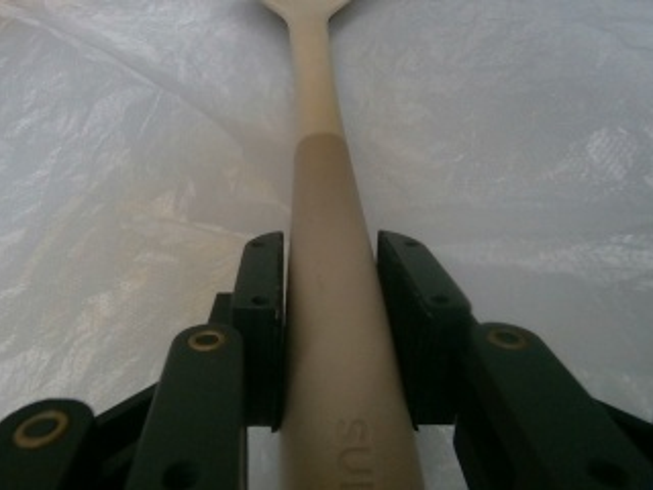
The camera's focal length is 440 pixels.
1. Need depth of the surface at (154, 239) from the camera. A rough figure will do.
0.14 m
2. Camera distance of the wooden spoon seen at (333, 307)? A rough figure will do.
0.08 m
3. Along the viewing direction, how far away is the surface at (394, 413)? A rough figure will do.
0.07 m
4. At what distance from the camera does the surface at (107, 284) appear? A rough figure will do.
0.13 m
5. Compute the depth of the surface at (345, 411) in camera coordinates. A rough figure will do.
0.07 m
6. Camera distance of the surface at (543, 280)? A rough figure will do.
0.13 m
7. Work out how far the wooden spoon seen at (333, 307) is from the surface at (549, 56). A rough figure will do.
0.17 m
